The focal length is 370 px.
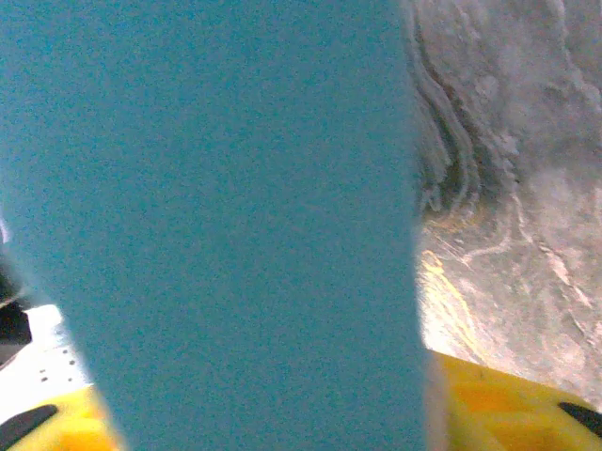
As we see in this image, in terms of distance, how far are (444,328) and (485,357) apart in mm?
17

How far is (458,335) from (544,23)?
0.097 m

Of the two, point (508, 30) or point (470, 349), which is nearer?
point (508, 30)

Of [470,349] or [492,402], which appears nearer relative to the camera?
[492,402]

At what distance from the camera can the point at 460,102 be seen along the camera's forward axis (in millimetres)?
102

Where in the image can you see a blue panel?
(235, 207)

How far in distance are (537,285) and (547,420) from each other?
4.9 cm

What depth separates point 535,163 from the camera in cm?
8.8

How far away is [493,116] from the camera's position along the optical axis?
0.095m

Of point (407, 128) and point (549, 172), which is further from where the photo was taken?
point (407, 128)

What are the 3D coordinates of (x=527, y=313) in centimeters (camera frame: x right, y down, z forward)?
(6.3, 2.5, 10.3)

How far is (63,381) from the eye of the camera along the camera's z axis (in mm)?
404

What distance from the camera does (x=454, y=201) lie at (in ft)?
0.373

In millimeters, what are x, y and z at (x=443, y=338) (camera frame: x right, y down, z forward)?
(53, 42, 137)

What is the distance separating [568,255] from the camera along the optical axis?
0.088 metres

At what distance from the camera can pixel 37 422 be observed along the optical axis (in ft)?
0.197

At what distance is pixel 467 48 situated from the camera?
0.095m
